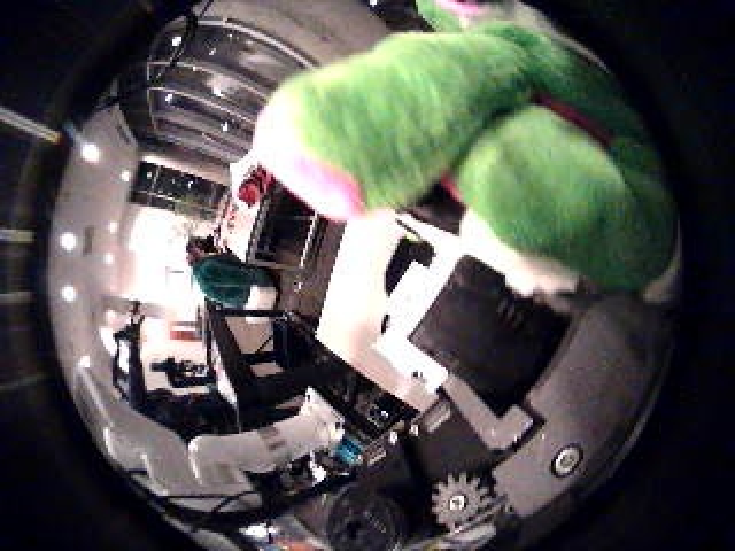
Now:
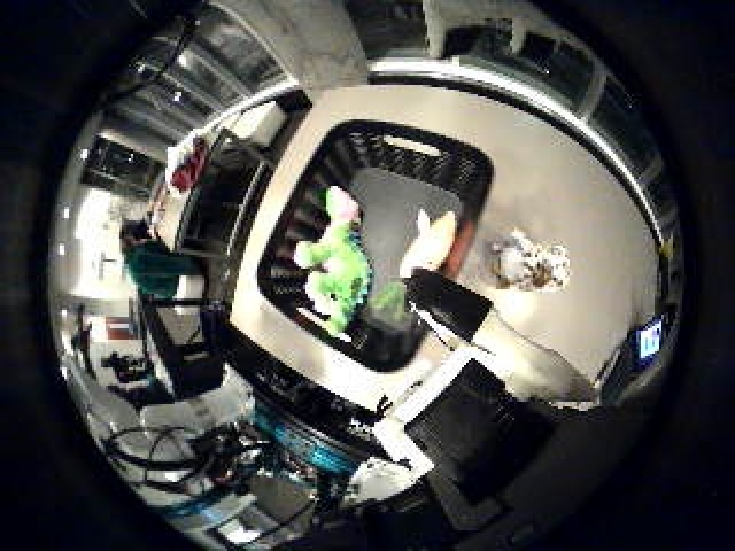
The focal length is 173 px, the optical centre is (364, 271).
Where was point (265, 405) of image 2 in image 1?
[355, 438]
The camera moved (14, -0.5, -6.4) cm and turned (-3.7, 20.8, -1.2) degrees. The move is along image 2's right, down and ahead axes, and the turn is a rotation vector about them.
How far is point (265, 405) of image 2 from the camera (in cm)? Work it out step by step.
Match in image 1: (355, 438)
Lens distortion: too large to triangulate
Depth ≈ 35.0 cm
